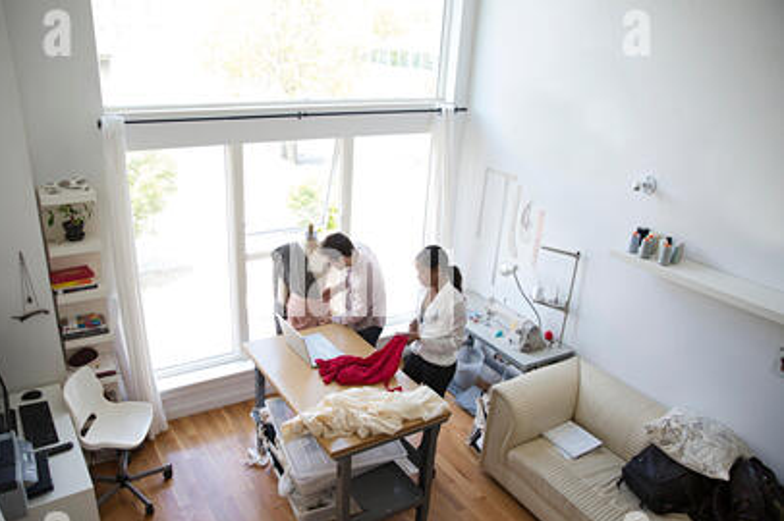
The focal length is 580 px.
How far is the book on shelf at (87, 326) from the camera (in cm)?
368.6
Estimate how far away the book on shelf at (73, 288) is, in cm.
352.7
